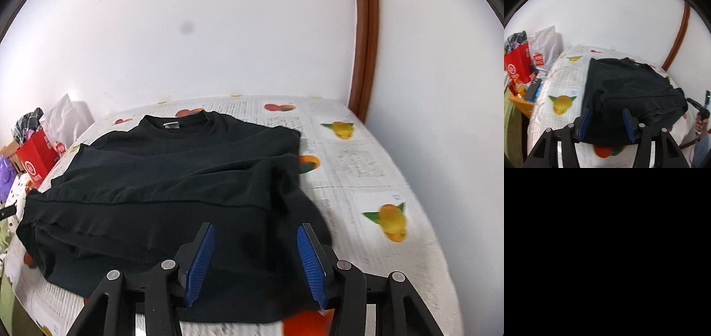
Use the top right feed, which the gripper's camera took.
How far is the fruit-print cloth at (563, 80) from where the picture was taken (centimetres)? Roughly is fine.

25

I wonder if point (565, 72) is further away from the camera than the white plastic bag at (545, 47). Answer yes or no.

No.

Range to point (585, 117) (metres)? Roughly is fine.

0.09

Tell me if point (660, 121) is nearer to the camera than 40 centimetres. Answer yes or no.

Yes.

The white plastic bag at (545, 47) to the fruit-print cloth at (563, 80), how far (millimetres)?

330

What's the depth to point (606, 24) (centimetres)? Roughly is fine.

40

